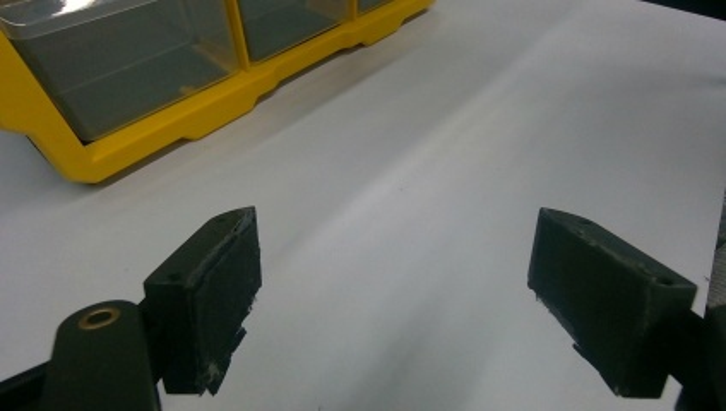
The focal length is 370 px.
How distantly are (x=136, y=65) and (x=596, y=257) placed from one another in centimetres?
24.9

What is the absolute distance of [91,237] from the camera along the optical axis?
0.21 meters

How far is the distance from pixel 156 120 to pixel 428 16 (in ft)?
1.02

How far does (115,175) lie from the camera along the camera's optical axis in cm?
23.9

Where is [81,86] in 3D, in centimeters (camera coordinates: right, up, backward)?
(-15.2, 6.4, -20.0)

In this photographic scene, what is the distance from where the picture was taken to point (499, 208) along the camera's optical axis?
236mm

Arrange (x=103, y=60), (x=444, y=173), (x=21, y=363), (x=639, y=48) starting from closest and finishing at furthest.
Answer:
(x=21, y=363), (x=103, y=60), (x=444, y=173), (x=639, y=48)

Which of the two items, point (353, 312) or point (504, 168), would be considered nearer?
point (353, 312)

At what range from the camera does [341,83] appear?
31.7cm

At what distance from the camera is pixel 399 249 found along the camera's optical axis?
0.21 metres

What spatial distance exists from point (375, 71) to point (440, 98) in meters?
0.07

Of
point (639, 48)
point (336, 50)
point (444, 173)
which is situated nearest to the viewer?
point (444, 173)

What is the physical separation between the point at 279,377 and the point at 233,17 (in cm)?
22.3

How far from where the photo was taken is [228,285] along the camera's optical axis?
79 mm

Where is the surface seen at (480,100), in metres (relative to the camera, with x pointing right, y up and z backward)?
(0.100, 0.088, -0.311)

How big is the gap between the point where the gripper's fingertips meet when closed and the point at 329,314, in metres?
0.09

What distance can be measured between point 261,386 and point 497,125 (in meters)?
0.24

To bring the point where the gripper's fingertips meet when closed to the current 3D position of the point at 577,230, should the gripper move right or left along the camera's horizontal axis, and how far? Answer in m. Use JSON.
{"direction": "right", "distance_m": 0.028}

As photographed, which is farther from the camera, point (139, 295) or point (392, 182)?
point (392, 182)

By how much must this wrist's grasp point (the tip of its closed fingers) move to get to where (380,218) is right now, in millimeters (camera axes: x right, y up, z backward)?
(1, -2, -113)

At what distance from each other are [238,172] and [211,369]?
189 millimetres

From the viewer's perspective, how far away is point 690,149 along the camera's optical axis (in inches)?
11.16

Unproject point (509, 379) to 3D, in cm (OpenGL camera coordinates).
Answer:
(6.8, -8.0, -16.9)

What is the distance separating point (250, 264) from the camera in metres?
0.09

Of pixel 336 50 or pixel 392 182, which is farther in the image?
pixel 336 50

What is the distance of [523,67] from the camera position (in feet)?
1.15

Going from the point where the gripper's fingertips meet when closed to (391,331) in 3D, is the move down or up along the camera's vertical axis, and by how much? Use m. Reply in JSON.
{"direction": "down", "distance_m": 0.055}
